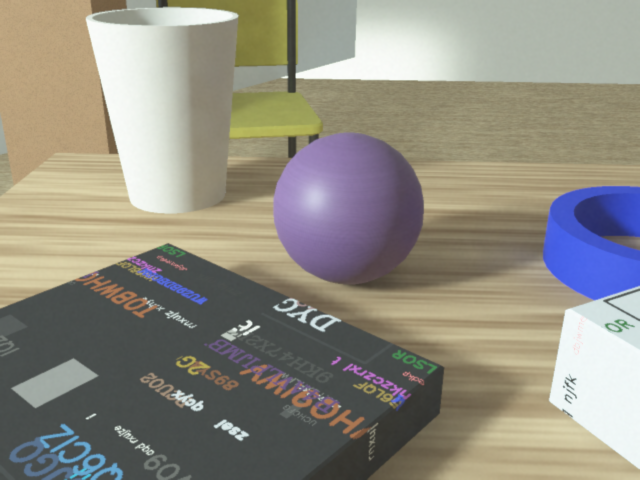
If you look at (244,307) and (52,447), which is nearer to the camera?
(52,447)

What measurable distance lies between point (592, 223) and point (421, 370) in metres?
0.184

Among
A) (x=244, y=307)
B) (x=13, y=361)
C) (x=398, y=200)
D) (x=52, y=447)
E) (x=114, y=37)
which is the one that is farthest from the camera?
(x=114, y=37)

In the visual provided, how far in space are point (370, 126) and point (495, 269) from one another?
3299 millimetres

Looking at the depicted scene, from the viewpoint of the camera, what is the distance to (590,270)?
0.987ft

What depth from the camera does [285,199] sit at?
0.288 m

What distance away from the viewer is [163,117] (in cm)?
35.9

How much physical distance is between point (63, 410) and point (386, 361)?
9.9cm

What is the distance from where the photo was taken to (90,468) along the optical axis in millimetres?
179

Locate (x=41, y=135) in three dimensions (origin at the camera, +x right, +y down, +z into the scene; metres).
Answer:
(-0.608, -0.228, 1.513)

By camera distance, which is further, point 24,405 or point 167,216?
point 167,216

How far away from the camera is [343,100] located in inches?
160.72

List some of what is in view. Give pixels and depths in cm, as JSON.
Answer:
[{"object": "ball", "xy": [348, 208], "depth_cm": 27.4}]

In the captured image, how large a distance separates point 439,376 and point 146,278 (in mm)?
122

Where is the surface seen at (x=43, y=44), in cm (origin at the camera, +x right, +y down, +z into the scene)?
(-57.1, -40.4, 143.1)

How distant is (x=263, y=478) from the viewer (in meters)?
0.177

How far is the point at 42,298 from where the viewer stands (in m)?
0.259

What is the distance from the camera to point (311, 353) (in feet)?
0.748
